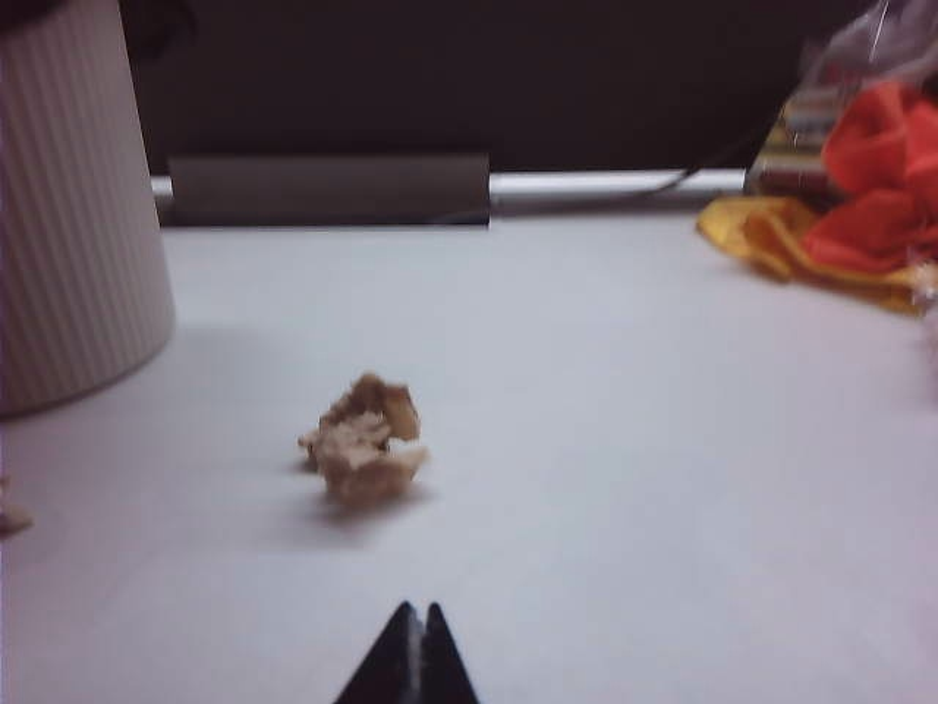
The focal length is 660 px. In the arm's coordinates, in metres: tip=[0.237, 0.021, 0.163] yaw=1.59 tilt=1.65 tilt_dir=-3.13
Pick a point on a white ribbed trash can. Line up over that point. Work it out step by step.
White ribbed trash can: pixel (85, 299)
Going straight down, the gripper lands: below the image
Offset right in the image ≈ -0.240 m
Offset up in the image ≈ 0.300 m
Image right, in the arm's axes = (cos(yaw), sin(yaw)) = (cos(1.59), sin(1.59)) = (-0.019, 1.000)
Image up, in the arm's axes = (-sin(yaw), cos(yaw)) = (-1.000, -0.019)
Move = offset right · image right + offset up · image up = -0.240 · (-0.019, 1.000) + 0.300 · (-1.000, -0.019) = (-0.295, -0.246) m
Goal = tip + move = (0.237, 0.021) + (-0.295, -0.246) = (-0.058, -0.225) m
Distance to move = √((-0.295)² + (-0.246)²) = 0.384 m
Lined up to begin with (within 0.02 m)? 0.384 ≥ 0.02, so no
